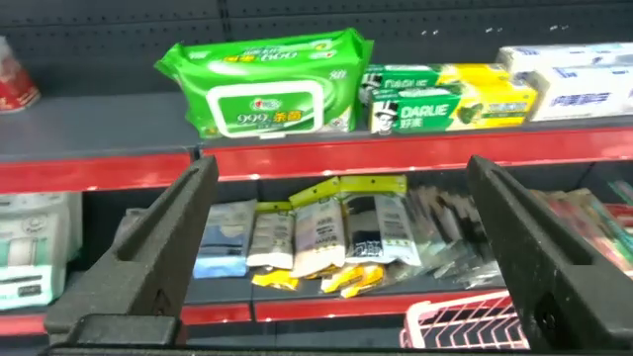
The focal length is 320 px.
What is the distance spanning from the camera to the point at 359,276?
69.9 centimetres

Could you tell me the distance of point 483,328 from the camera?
799 millimetres

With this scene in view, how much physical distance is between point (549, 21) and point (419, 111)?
0.440m

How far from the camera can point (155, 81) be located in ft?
1.698

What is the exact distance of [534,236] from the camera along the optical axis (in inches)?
3.34

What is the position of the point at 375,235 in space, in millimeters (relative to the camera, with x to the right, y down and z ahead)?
(133, 131, 716)

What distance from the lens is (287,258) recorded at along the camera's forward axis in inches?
28.94

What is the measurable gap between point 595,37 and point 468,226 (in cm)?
48.8

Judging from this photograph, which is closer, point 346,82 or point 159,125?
point 346,82

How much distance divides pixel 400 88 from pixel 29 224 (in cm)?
81.8

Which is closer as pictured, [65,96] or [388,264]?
[65,96]

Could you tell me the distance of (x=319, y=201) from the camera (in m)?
0.792

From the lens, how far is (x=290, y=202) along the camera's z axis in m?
0.832

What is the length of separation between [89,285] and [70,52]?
697 millimetres

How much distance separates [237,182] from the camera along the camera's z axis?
822mm

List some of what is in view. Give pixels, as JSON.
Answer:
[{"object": "cart", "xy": [460, 324]}]

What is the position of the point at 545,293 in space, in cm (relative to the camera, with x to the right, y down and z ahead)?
(5.7, 2.9, 8.0)
